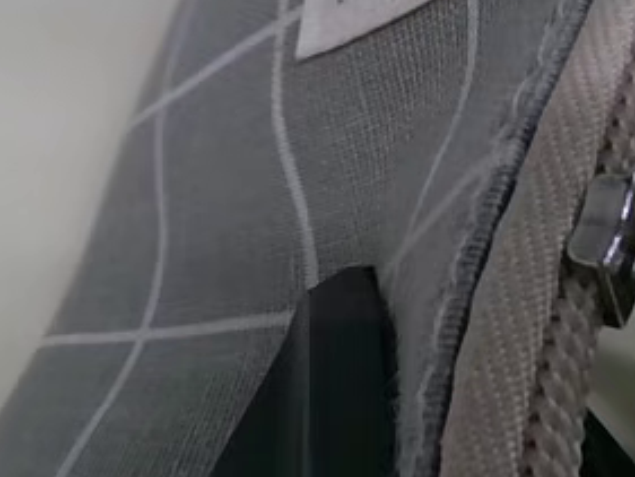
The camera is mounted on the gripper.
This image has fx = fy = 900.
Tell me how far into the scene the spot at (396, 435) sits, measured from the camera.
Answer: 68 millimeters, roughly.
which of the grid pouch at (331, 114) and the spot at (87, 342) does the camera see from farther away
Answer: The spot at (87, 342), I'd say.
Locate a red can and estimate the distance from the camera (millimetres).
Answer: The camera can't see the red can from here.
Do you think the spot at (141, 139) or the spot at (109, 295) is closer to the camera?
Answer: The closer one is the spot at (109, 295).
